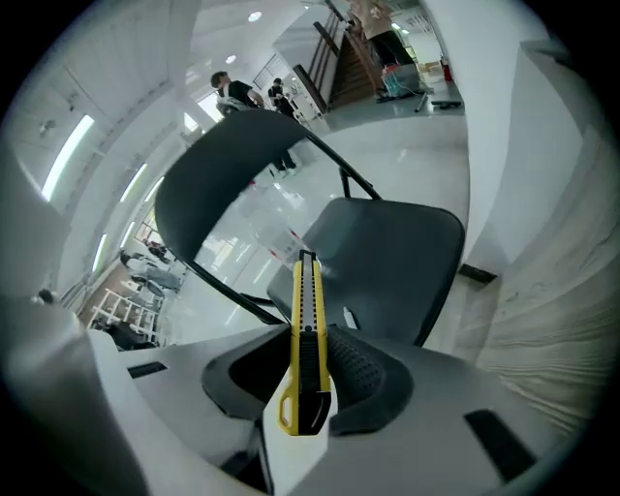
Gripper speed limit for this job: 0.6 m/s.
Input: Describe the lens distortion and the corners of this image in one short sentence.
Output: The view has strong fisheye distortion, with the corners fading to black.
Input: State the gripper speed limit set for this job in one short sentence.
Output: The gripper speed limit is 0.6 m/s.
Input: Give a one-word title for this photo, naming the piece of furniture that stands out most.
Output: Chair
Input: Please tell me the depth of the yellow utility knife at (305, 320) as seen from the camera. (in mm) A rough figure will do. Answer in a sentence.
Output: I'd say 103 millimetres.
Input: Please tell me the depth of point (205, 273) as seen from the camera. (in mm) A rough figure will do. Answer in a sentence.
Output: It's roughly 283 millimetres from the lens.
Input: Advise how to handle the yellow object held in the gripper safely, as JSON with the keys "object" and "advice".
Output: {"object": "utility knife", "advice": "Hold it by the body and keep the blade end pointed away from people."}
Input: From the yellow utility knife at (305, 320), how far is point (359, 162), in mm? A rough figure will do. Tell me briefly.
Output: roughly 1665 millimetres
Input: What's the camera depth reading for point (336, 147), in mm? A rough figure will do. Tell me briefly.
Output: Roughly 1602 millimetres.
